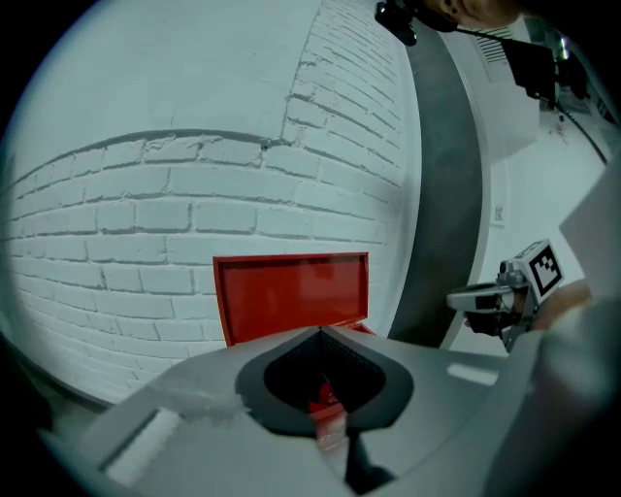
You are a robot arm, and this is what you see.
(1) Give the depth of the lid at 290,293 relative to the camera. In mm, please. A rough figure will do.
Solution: 309 mm
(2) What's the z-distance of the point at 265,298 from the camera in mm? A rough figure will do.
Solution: 287 mm
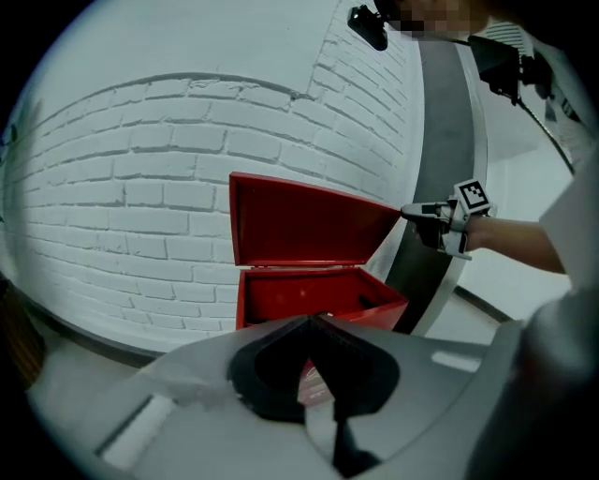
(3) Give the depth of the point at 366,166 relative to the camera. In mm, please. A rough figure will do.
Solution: 363 mm
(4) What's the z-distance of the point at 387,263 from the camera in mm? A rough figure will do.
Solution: 494 mm
